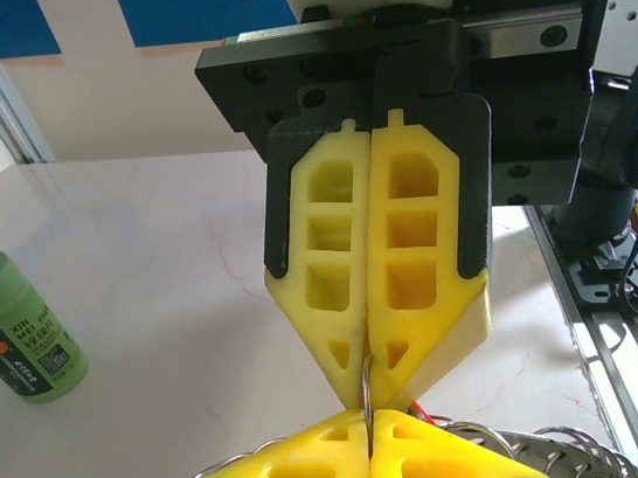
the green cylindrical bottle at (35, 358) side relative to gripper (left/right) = left
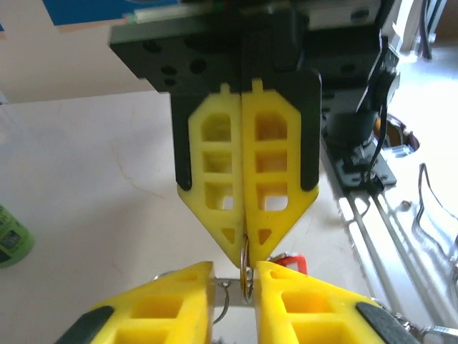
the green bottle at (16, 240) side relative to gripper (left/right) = left
